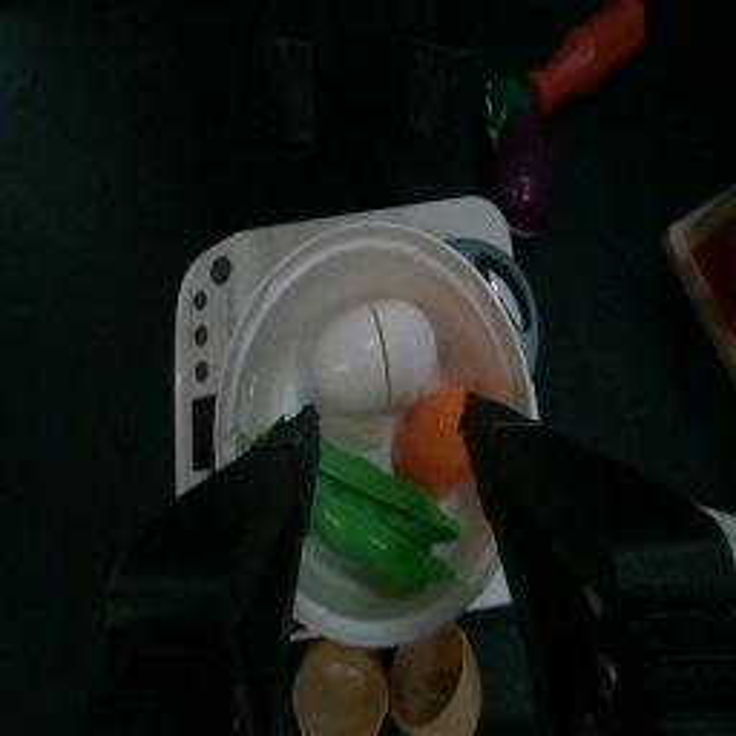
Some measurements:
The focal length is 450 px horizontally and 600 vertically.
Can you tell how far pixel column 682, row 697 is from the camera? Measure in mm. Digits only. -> 63
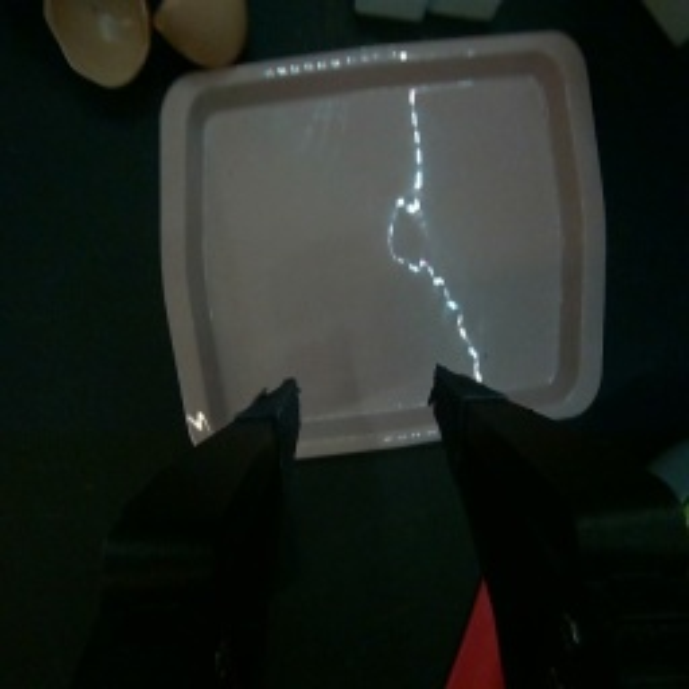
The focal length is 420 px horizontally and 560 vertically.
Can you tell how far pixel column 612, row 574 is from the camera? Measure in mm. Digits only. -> 70
